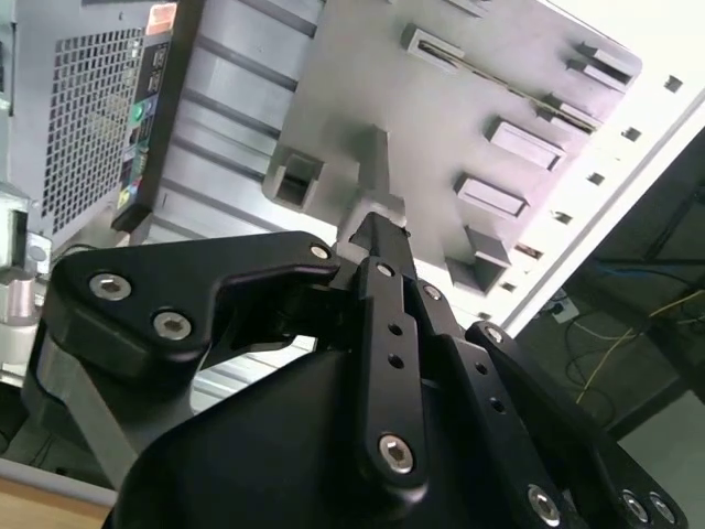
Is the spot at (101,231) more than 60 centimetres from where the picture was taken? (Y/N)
N
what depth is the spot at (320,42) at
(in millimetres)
300
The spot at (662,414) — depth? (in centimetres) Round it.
166
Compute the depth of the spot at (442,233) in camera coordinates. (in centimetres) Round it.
37
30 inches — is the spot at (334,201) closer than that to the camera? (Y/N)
Y
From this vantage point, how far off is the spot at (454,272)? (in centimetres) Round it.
37
